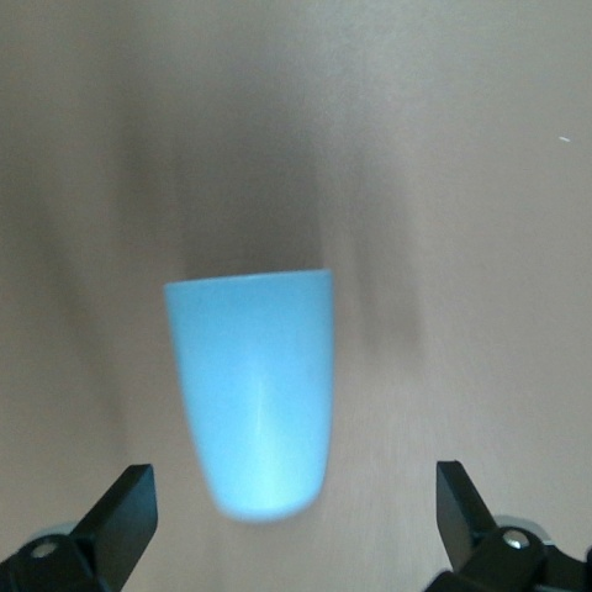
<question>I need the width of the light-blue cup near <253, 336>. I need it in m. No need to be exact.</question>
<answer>0.06 meters</answer>
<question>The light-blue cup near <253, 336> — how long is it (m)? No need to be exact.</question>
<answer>0.10 meters</answer>
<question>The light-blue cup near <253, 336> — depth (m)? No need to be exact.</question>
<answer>0.18 meters</answer>
